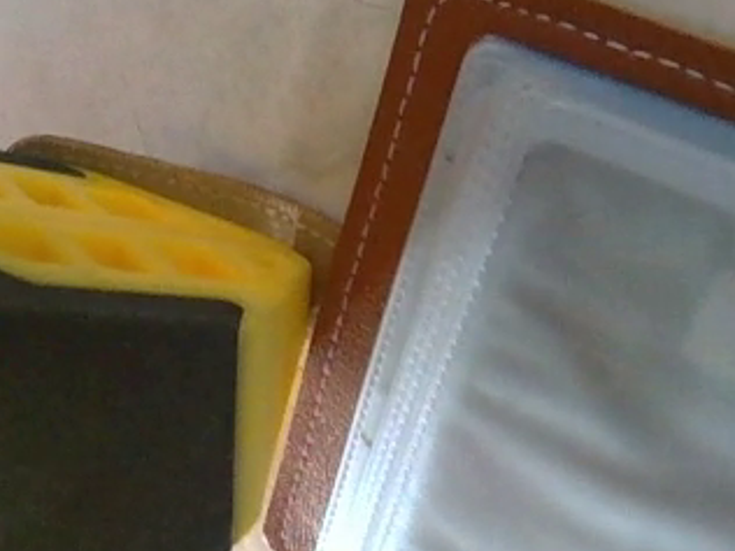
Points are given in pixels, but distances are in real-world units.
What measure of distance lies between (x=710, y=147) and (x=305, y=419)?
0.07m

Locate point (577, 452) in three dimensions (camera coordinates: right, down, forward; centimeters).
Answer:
(2.5, 2.1, 11.2)

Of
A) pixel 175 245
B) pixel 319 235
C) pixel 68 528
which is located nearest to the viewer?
pixel 68 528

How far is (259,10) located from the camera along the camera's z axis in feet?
0.42

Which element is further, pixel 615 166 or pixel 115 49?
pixel 115 49

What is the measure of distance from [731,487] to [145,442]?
0.208 feet

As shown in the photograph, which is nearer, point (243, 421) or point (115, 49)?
point (243, 421)

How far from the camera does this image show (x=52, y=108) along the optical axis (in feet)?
0.52

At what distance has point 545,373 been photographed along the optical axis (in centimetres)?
11.2

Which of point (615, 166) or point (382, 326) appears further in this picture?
point (382, 326)

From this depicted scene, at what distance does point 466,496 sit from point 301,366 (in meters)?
0.03

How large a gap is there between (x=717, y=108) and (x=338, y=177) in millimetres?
51

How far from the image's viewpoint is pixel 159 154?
0.490 feet

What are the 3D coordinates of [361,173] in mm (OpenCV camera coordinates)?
(-1, -14, 126)

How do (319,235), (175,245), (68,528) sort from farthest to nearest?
(319,235) → (175,245) → (68,528)

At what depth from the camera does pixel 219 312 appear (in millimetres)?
99

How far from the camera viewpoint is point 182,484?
10.4 centimetres

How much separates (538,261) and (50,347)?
56mm

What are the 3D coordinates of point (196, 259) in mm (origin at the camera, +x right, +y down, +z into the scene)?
(-22, -2, 117)

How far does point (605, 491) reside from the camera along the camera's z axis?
4.38 inches

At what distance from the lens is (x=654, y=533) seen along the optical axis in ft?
0.36

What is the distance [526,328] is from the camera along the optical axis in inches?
4.39
